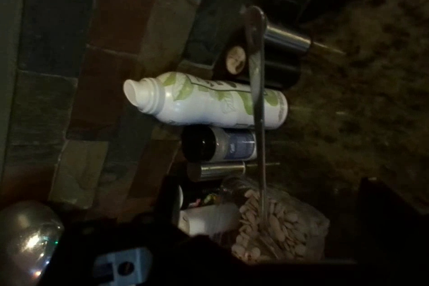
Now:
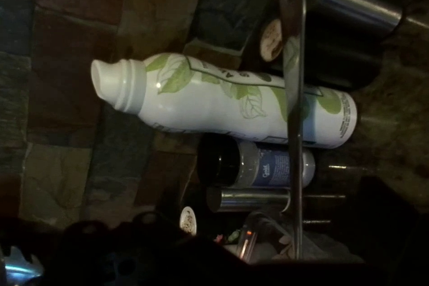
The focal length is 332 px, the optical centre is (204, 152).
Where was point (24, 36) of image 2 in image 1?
[76, 65]
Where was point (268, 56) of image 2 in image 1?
[233, 71]
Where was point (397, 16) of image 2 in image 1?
[308, 42]
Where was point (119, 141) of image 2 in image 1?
[128, 134]
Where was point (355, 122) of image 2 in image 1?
[287, 110]
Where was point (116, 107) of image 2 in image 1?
[143, 110]
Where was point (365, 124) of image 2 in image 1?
[293, 111]
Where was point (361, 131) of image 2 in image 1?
[290, 116]
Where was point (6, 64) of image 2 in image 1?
[61, 84]
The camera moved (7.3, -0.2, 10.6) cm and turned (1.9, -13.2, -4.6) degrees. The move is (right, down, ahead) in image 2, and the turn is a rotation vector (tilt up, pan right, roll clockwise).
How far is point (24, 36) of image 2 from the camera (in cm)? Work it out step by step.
Same point in image 1: (76, 65)
Lens distortion: small
Corrected for the turn = (76, 65) rotated by (-1.9, 13.2, 4.6) degrees = (165, 75)
Shift in x = 165 - 24 = 141 px
Pixels from centre = 165 - 204 = -39 px
Depth = (focal length · move right - pixels from centre · move ahead) / shift = (332 · 7.3 - (-39) · 10.6) / 141 = (2423.6 - (-413.4)) / 141 = 2837 / 141 = 20.1 cm
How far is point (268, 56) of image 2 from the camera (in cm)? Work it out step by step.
Same point in image 1: (233, 71)
Lens distortion: small
Corrected for the turn = (233, 71) rotated by (-1.9, 13.2, 4.6) degrees = (319, 85)
Shift in x = 319 - 268 = 51 px
Pixels from centre = 319 - 204 = 115 px
Depth = (focal length · move right - pixels from centre · move ahead) / shift = (332 · 7.3 - 115 · 10.6) / 51 = (2423.6 - 1219) / 51 = 1204.6 / 51 = 23.6 cm
